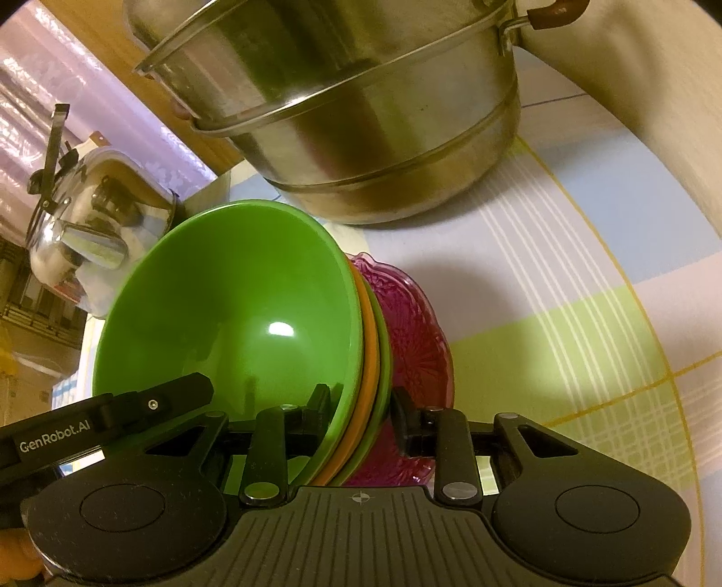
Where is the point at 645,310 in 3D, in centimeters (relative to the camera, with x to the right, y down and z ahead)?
(19.7, -0.2, 17.0)

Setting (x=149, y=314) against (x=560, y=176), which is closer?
(x=149, y=314)

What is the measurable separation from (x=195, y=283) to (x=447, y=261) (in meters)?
0.178

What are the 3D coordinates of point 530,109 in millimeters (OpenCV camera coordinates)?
(177, -211, 269)

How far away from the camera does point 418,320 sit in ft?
0.613

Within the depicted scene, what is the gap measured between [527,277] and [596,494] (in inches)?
7.70

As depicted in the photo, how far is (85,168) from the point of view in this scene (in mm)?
285

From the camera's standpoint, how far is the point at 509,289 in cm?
22.1

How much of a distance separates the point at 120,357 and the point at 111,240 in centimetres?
23.5

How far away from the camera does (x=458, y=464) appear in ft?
0.218

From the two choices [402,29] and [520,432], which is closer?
[520,432]

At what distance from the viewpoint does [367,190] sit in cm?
23.3

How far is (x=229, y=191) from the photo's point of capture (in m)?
0.425

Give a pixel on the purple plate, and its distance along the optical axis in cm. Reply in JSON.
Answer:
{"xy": [415, 334], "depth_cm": 18.6}

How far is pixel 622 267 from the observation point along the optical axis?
18.7 centimetres

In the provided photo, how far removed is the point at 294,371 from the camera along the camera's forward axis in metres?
0.173

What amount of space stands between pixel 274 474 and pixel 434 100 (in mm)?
206

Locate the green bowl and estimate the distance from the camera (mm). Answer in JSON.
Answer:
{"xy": [235, 312], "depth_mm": 182}

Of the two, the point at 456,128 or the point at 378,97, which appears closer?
the point at 378,97
